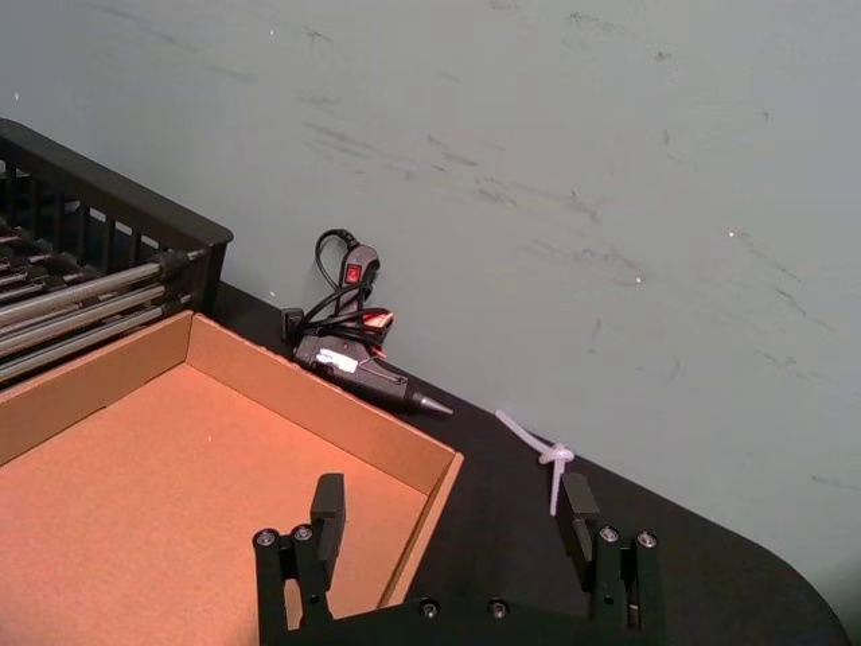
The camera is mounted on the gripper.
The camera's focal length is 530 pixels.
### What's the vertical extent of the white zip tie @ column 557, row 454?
0.8 in

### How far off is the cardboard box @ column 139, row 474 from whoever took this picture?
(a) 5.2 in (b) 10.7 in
b

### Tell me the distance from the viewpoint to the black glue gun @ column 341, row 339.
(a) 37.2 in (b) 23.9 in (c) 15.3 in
c

